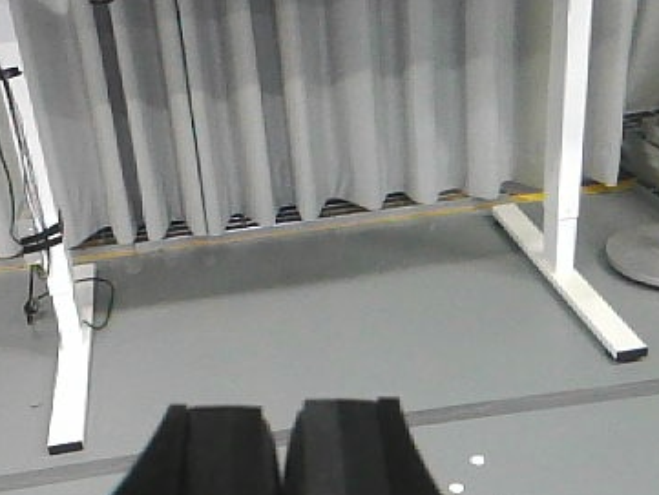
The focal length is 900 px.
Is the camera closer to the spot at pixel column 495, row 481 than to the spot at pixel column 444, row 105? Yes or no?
Yes
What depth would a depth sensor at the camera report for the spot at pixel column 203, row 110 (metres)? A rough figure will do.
About 2.1 m
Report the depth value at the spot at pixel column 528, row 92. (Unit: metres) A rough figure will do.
About 2.2 m
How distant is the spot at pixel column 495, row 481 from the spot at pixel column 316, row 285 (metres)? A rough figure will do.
About 0.7 m
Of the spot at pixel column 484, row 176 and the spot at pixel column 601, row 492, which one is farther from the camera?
The spot at pixel column 484, row 176
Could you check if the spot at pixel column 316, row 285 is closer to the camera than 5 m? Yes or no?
Yes
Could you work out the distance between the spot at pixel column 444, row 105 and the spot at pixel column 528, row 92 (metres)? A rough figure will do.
About 0.2 m
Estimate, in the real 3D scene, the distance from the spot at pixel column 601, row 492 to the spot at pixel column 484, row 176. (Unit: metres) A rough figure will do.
About 1.0 m
